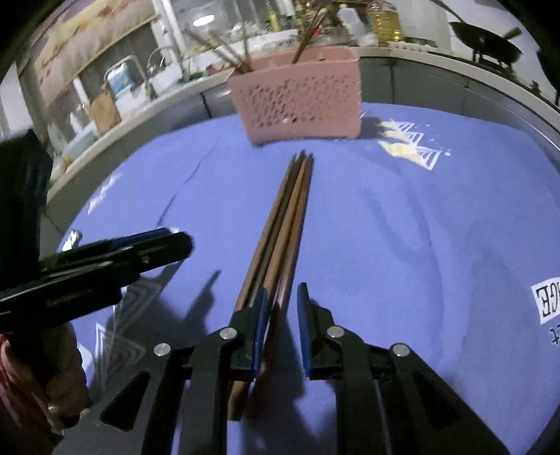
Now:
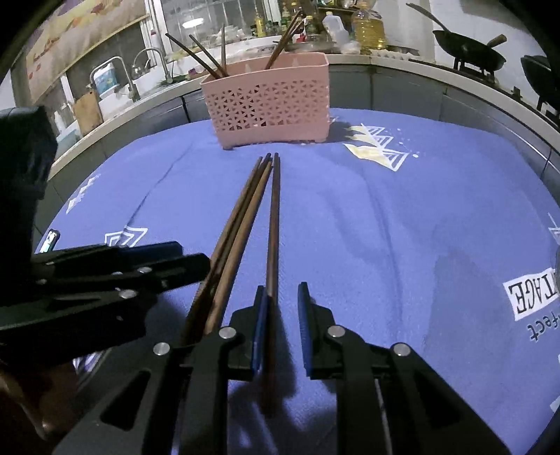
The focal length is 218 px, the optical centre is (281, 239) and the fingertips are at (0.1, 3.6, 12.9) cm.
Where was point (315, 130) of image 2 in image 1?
[348, 126]
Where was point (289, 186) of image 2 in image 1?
[324, 184]
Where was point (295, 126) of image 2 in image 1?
[327, 122]
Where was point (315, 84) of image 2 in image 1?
[346, 80]
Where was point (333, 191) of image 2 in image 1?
[369, 190]
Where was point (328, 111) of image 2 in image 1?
[360, 107]
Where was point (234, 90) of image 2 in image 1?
[262, 85]
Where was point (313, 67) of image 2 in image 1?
[343, 62]
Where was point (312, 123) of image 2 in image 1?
[344, 119]
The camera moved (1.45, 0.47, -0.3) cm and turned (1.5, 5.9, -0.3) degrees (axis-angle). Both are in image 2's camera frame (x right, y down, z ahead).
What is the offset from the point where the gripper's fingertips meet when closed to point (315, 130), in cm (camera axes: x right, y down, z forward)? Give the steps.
Same point in image 1: (348, 126)
Lens distortion: too large to triangulate
Estimated depth ~ 25.6 cm
Right of the camera ~ 4.5 cm
Down from the camera ~ -14.3 cm
From the fingertips = (right, down, depth) - fingertips = (4.5, -14.3, 25.6) - (0.1, 3.6, 12.9) = (4.4, -17.9, 12.7) cm
Would closing now pinch that exact spot? no
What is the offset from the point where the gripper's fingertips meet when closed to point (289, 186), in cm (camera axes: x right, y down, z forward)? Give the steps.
Same point in image 1: (324, 184)
Lens distortion: too large to triangulate
Estimated depth ~ 19.7 cm
Right of the camera ~ 0.7 cm
Down from the camera ~ -5.0 cm
From the fingertips = (right, down, depth) - fingertips = (0.7, -5.0, 19.7) - (0.1, 3.6, 12.9) = (0.6, -8.6, 6.8) cm
Would closing now pinch that exact spot? no
